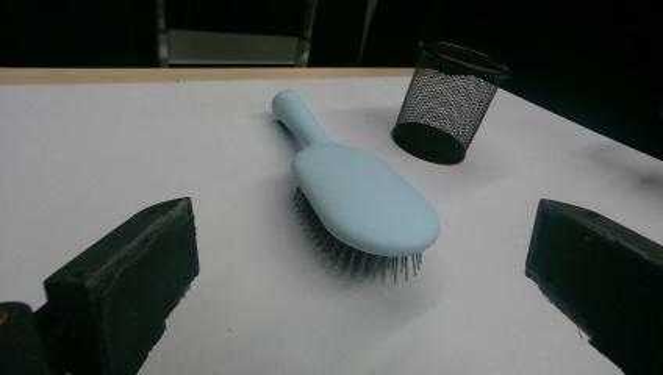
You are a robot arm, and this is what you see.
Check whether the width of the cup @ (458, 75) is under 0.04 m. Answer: nope
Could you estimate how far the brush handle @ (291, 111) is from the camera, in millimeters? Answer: 309
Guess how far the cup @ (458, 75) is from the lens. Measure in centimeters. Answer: 29.5
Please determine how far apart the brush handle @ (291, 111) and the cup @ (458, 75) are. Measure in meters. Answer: 0.151
